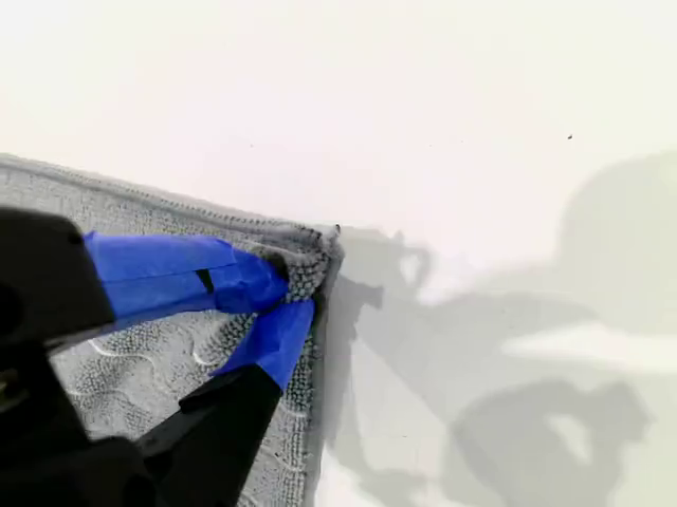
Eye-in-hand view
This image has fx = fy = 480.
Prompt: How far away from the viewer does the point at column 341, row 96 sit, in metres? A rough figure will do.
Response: Somewhere near 0.15 metres.

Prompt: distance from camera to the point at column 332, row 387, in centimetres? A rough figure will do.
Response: It's roughly 16 centimetres from the lens.

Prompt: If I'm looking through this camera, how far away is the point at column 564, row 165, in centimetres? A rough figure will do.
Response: The point at column 564, row 165 sits about 13 centimetres away.

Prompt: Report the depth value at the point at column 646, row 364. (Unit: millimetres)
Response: I'd estimate 130 millimetres.

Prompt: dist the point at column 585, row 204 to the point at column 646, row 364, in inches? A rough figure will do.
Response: The distance is about 2 inches.

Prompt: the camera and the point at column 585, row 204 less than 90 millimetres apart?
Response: No

